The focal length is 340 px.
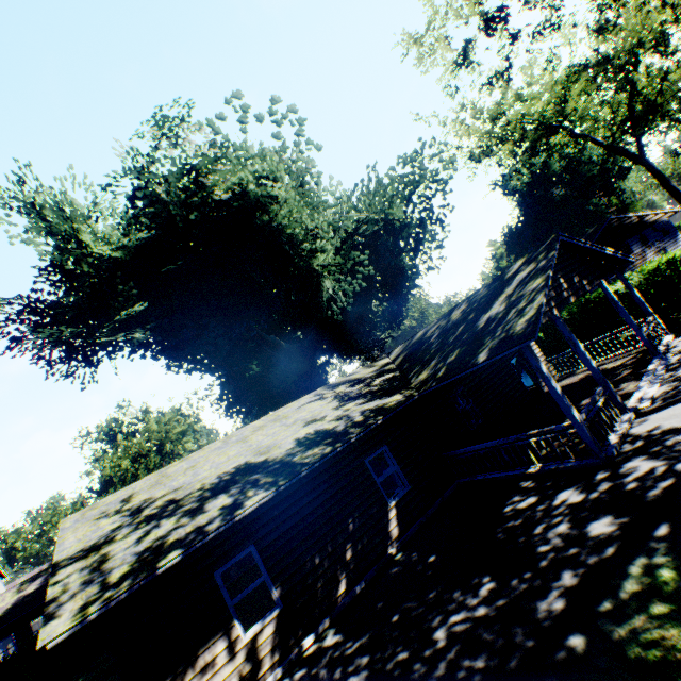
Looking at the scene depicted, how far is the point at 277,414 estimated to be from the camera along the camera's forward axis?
48.9 ft

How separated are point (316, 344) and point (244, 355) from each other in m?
5.88

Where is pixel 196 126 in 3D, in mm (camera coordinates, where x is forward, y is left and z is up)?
(21922, 9283, 13804)

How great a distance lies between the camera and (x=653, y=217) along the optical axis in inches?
1046

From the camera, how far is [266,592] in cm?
1251

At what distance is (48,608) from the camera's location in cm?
634

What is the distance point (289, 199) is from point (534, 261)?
12126 mm

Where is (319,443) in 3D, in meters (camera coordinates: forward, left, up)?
(9.91, 0.60, -2.99)

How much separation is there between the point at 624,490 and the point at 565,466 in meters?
1.83

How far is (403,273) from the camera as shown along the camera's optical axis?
978 inches

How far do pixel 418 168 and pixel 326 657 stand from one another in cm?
2236

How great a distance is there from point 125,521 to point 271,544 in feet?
13.1

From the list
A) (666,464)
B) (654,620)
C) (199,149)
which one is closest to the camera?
(654,620)

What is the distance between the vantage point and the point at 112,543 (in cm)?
806

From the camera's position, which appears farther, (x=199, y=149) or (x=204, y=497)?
(x=199, y=149)

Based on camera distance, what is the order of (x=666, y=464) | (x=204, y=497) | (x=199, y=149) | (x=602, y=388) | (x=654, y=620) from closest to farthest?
(x=654, y=620) → (x=666, y=464) → (x=204, y=497) → (x=602, y=388) → (x=199, y=149)

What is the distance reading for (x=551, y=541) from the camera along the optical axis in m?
6.90

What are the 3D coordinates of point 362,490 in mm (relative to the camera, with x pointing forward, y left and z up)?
(10406, -667, -4569)

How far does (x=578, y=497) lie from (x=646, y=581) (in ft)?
9.51

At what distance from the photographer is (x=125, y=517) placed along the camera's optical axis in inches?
367

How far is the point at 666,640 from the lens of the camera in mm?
4164

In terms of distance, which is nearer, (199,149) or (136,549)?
(136,549)
